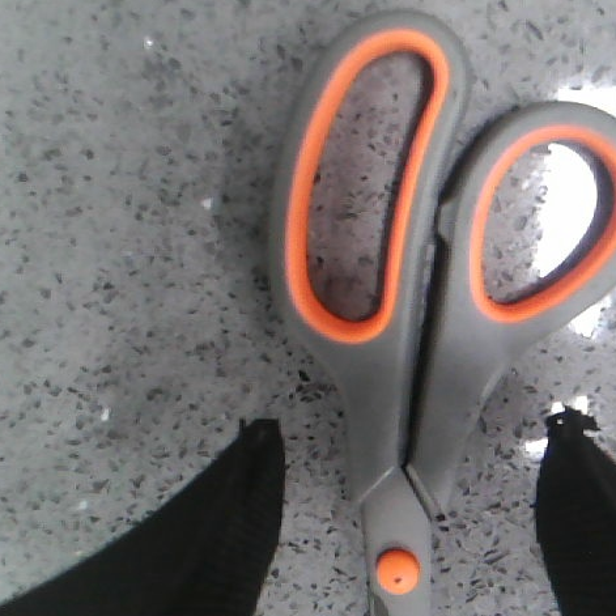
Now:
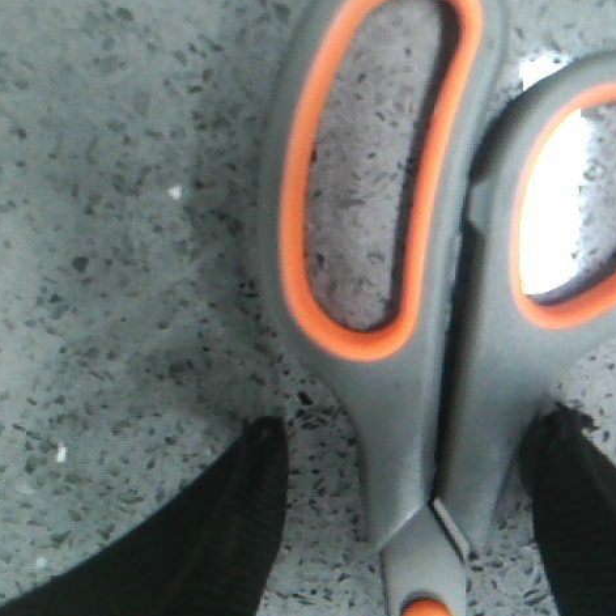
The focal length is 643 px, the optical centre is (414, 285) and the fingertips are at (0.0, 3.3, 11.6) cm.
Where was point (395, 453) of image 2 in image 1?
[374, 423]
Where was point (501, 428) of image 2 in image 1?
[462, 404]
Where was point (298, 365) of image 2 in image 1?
[299, 348]
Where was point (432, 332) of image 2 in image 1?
[406, 322]
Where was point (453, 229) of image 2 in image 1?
[424, 238]
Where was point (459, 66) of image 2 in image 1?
[432, 109]
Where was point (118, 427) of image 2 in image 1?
[152, 393]
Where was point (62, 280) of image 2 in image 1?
[114, 271]
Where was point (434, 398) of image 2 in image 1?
[407, 377]
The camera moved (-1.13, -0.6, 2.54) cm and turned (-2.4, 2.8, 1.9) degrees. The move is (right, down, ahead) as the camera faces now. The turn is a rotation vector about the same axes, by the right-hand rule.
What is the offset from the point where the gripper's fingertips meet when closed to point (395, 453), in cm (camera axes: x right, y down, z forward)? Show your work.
In image 1: (374, 423)
Lens distortion: small
With the camera's turn undone = (374, 423) rotated by (2.4, -2.8, -1.9) degrees = (347, 397)
Parallax in y = 397 - 453 = -56 px
Pixels from centre = 397 - 285 = 112 px
Depth = (focal length * move down - pixels from centre * move ahead) / parallax = (643 * (-0.6) - 112 * 2.54) / (-56) = (-385.8 - 284.48) / (-56) = -670.28 / (-56) = 12.0 cm
Right of the camera = (x - centre x) * depth / focal length = (395 - 414) * 12.0 / 643 = -0.4 cm
Down from the camera = (y - centre y) * depth / focal length = (453 - 285) * 12.0 / 643 = 3.1 cm
Offset = (right, down, depth) - fingertips = (-0.4, 3.1, 12.0) - (0.0, 3.3, 11.6) = (-0.4, -0.2, 0.4) cm
Is that point where the fingertips would close? yes
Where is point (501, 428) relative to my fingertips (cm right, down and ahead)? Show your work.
In image 1: (462, 404)
Lens distortion: small
With the camera's turn undone = (462, 404) rotated by (2.4, -2.8, -1.9) degrees = (434, 375)
Parallax in x = 434 - 501 = -67 px
Pixels from centre = 434 - 414 = 20 px
Depth = (focal length * move right - pixels from centre * move ahead) / parallax = (643 * (-1.13) - 20 * 2.54) / (-67) = (-726.59 - 50.8) / (-67) = -777.39 / (-67) = 11.6 cm
Right of the camera = (x - centre x) * depth / focal length = (501 - 414) * 11.6 / 643 = 1.6 cm
Down from the camera = (y - centre y) * depth / focal length = (428 - 285) * 11.6 / 643 = 2.6 cm
Offset = (right, down, depth) - fingertips = (1.6, 2.6, 11.6) - (0.0, 3.3, 11.6) = (1.6, -0.7, 0.0) cm
Is that point where the fingertips would close? yes
